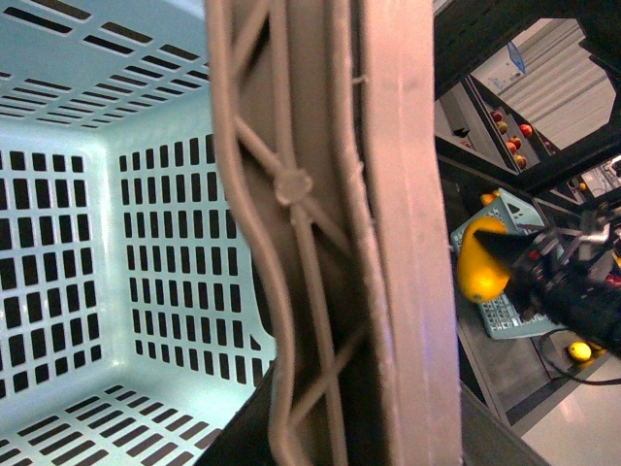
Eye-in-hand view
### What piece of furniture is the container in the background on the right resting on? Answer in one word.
Table

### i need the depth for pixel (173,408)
27.6cm

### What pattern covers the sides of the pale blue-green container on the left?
Rows of narrow slots

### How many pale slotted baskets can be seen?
There are two pale slotted baskets.

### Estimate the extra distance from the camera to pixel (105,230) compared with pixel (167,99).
6.2cm

